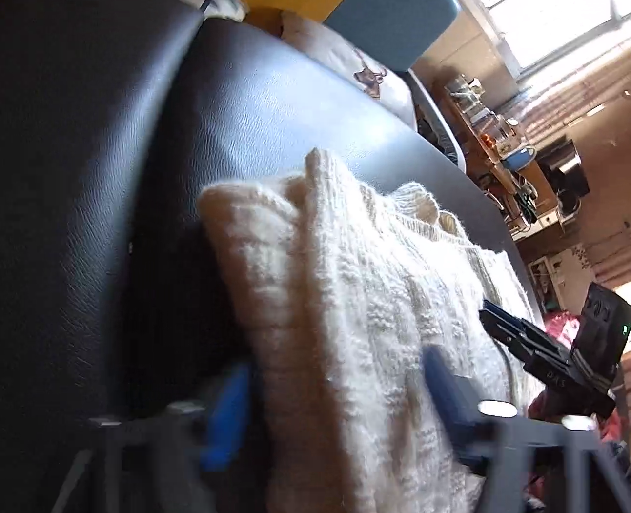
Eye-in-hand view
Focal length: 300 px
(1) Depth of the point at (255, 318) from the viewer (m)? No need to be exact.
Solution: 0.11 m or so.
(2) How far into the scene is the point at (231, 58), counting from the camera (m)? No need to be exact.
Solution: 0.26 m or so.
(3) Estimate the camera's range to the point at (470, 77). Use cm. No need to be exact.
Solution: Approximately 124 cm.
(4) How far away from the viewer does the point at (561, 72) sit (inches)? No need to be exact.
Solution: It's 40 in away.
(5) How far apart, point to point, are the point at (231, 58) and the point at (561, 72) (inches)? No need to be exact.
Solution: Approximately 73 in.
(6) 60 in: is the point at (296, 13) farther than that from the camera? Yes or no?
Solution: no
